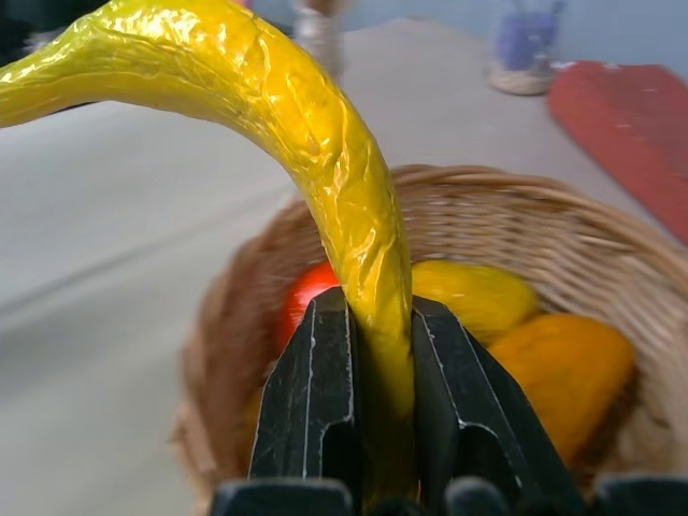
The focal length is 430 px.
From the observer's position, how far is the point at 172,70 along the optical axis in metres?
0.09

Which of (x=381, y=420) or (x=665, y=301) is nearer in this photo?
(x=381, y=420)

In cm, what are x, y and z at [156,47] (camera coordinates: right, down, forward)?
(-3.9, -4.5, 9.0)

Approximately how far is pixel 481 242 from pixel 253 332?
0.13 metres

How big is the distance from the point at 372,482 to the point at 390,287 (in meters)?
0.04

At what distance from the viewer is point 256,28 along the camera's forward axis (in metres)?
0.09

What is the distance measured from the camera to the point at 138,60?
3.65 inches

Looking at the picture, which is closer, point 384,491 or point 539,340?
point 384,491

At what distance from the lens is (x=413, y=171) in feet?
0.71

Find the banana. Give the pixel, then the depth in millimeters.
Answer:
(324, 141), 84 millimeters

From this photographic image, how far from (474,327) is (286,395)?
0.575 feet

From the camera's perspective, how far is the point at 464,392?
0.06 metres

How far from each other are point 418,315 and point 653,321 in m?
0.15

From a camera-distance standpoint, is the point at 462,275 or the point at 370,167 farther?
the point at 462,275

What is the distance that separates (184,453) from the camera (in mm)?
124

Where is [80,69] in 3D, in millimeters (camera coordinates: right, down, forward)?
(-59, -43, 95)

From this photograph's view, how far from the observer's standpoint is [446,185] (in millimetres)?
217

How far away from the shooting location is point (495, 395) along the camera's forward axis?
0.206ft
